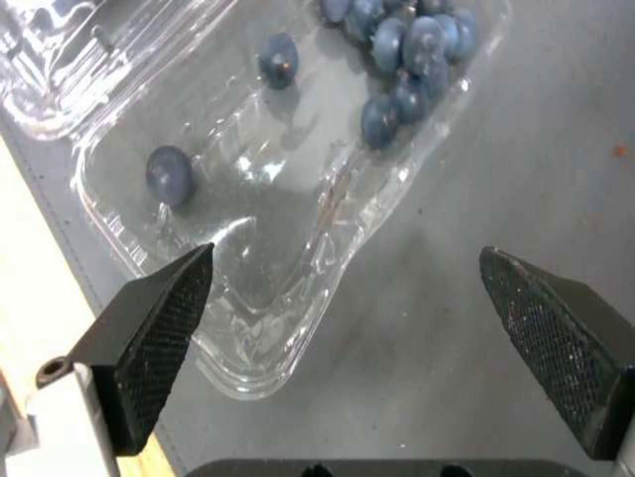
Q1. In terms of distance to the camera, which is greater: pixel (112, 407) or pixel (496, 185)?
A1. pixel (496, 185)

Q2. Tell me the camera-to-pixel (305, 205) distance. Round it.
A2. 16 cm

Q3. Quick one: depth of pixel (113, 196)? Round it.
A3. 14 cm

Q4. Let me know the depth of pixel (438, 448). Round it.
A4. 14 cm

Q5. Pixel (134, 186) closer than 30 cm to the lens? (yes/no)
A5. yes

